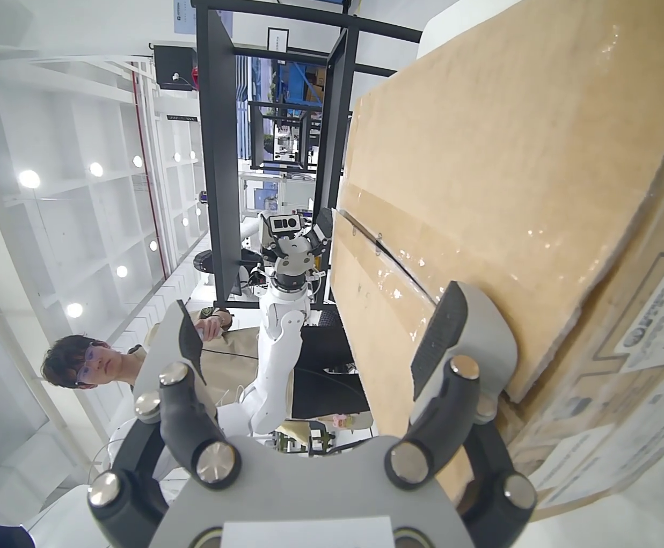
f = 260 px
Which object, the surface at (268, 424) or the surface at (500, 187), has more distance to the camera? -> the surface at (268, 424)
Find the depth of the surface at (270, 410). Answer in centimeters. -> 59 cm
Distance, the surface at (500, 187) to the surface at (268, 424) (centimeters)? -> 68 cm
